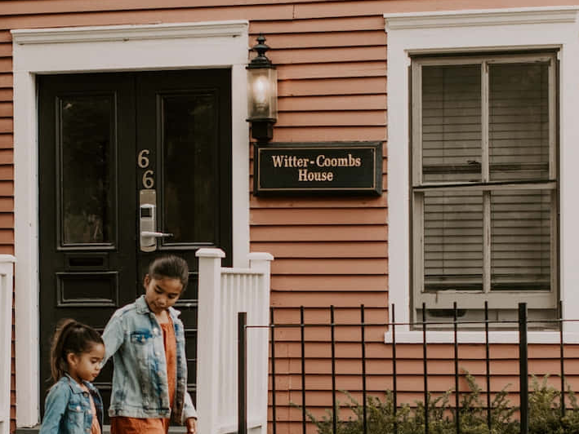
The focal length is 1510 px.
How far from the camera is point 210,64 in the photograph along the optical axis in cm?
1001

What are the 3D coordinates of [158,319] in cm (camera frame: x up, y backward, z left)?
(-49, -715, 62)

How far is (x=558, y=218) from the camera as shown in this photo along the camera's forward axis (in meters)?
9.76

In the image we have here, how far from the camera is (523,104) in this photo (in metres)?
9.92

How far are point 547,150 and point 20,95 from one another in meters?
3.50

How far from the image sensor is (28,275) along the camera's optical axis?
9.54m

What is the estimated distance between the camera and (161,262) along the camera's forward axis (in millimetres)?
7069

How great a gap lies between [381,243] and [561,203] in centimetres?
117

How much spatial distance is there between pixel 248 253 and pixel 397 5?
6.15ft

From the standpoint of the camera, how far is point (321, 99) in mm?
9954

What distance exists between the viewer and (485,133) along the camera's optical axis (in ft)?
32.5

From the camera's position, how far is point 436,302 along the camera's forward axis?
9927 millimetres

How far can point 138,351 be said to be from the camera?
705 cm

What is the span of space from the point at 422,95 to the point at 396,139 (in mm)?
361

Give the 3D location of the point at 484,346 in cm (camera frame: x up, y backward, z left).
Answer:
(-82, -953, -123)

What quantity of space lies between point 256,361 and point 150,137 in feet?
5.87

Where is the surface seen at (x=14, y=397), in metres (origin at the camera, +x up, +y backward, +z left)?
(-1.20, -9.96, 1.83)

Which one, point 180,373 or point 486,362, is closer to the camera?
point 180,373

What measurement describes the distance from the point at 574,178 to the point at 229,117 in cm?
227

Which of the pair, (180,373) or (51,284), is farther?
(51,284)

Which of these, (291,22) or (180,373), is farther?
(291,22)
